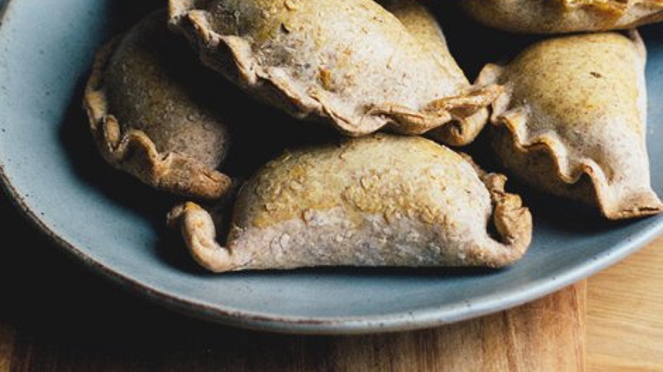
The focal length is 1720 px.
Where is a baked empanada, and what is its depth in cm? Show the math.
Position in the image: (366, 212)
Opposite edges: (174, 220), (526, 209)
Size in pixels = √((526 - 174)² + (220 - 209)²) = 352 px
Real size ≈ 12.0 cm
Depth = focal length · real size / size in pixels = 1720 · 12.0 / 352 = 58.6 cm
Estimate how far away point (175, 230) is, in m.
0.60
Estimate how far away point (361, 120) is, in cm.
58.6
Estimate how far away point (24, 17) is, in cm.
69.8
